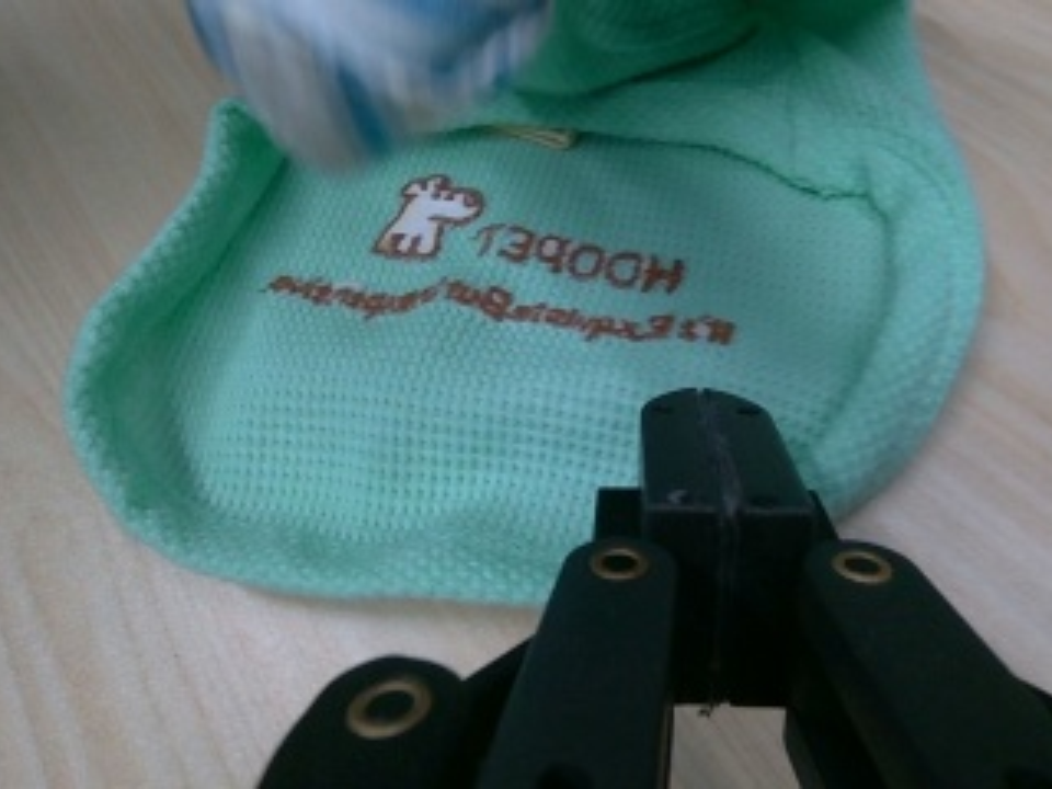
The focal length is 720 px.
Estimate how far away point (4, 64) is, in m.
0.205
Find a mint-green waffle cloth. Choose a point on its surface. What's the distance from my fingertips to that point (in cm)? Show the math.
Where the fingertips would meet: pixel (682, 449), depth: about 11.2 cm
Mint-green waffle cloth: pixel (382, 343), depth: about 13.9 cm
Forward = object depth - fingertip depth = 13.9 - 11.2 = 2.7 cm
Right of the fingertips: about -5.6 cm
Down from the fingertips: about -1.9 cm
Distance = sqrt(forward^2 + right^2 + down^2) = sqrt(2.7^2 + (-5.6)^2 + (-1.9)^2) = 6.5 cm
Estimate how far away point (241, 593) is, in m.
0.125
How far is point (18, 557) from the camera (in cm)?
13.5
